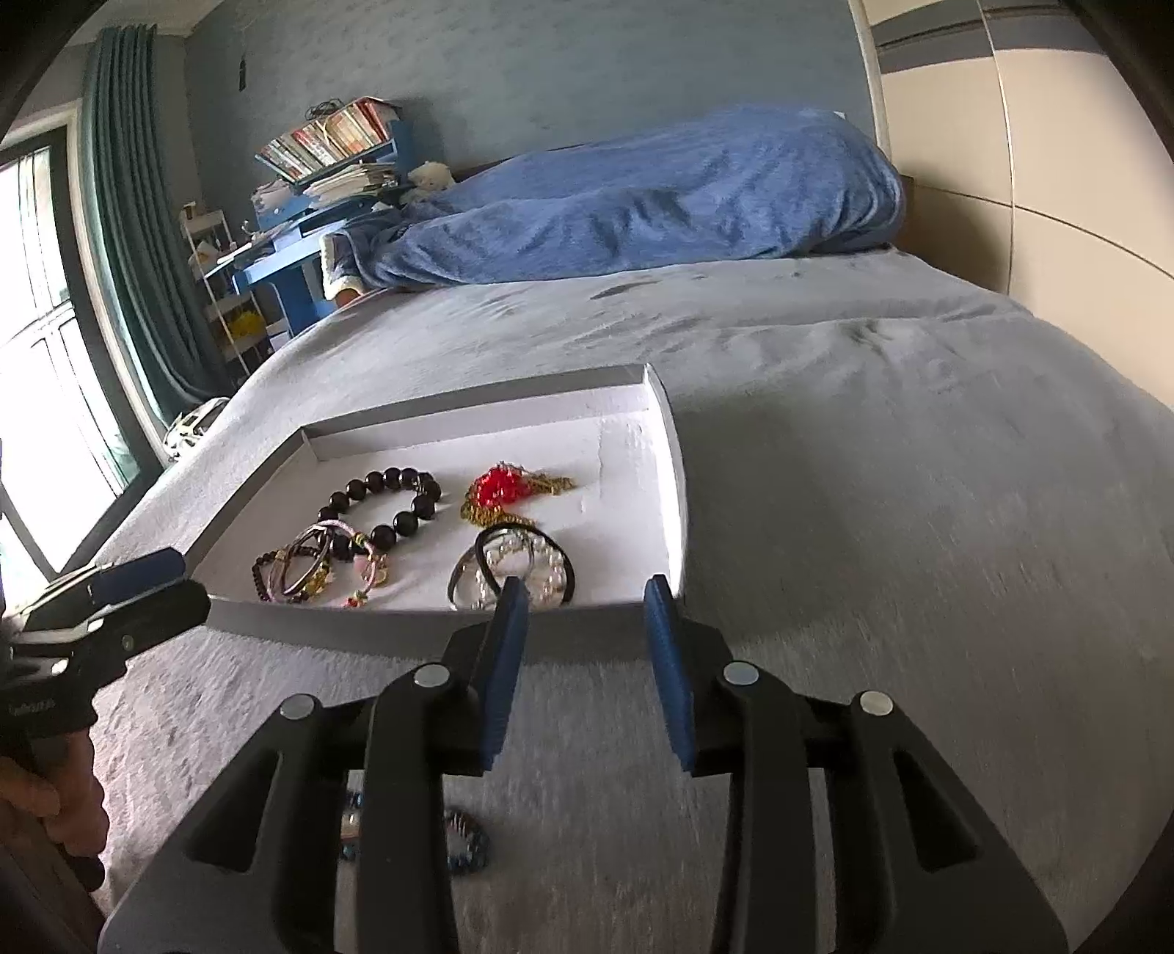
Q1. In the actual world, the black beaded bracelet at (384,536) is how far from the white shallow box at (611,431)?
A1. 154 mm

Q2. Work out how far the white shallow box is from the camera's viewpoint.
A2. 289 mm

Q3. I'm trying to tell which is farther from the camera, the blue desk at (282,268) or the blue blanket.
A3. The blue desk

